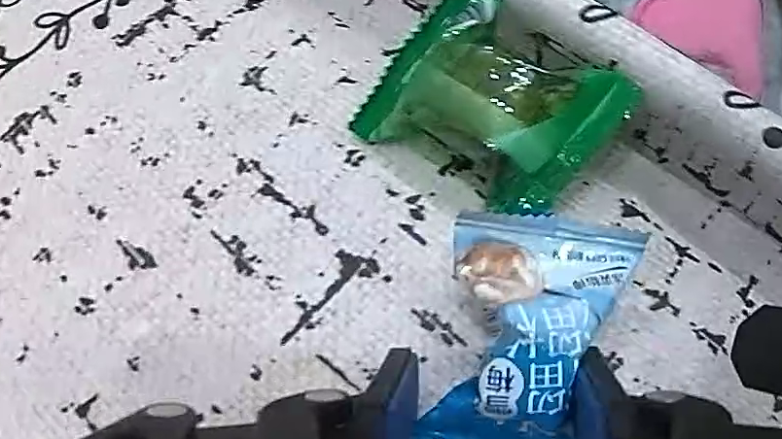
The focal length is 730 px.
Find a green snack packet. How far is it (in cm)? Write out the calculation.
Pixel: (451, 85)
Edge pixels: (404, 44), (580, 168)
Size in the image = √((580 − 404)² + (168 − 44)²) = 215 px
Physical size ≈ 5.6 cm
Depth = focal length × physical size ÷ size in the image = 730 × 5.6 ÷ 215 = 19.0 cm
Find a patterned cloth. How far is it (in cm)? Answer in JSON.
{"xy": [89, 186], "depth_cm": 17.7}
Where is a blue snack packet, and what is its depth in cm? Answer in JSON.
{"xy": [549, 274], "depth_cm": 14.8}
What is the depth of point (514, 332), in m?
0.142
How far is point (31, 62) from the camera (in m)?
0.194
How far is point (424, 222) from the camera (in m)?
0.187
